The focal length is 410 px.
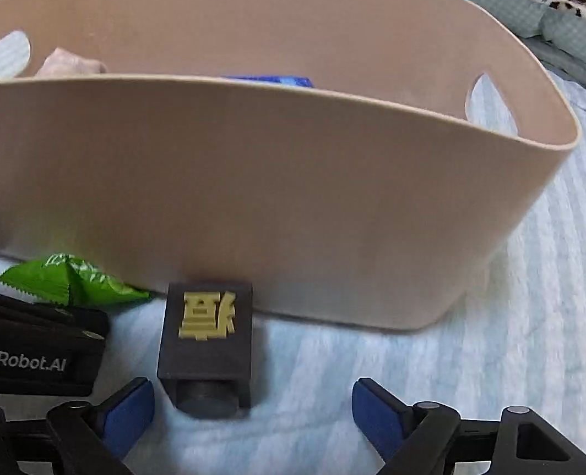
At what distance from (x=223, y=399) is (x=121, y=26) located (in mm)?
270

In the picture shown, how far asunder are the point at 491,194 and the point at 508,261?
0.127 m

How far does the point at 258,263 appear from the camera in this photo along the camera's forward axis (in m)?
0.143

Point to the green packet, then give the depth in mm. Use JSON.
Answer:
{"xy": [74, 281], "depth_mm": 152}

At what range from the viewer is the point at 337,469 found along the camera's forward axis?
136 millimetres

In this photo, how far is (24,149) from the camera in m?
0.107

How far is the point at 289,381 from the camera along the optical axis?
158 millimetres

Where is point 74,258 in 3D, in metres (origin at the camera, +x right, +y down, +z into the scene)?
(-0.090, 0.007, 0.153)

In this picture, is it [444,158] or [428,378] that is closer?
[444,158]

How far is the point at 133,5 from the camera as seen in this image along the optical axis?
0.814ft

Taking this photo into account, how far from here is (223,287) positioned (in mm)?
150

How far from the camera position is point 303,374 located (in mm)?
161

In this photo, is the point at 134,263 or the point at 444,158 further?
the point at 134,263

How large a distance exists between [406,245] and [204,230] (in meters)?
0.065

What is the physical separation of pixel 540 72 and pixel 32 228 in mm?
221

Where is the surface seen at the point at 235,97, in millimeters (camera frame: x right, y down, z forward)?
(-13, -33, 91)

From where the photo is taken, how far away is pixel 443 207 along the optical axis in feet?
0.372

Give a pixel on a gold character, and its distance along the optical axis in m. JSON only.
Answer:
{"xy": [200, 316], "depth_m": 0.142}

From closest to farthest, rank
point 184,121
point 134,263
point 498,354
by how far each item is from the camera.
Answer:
point 184,121 < point 134,263 < point 498,354
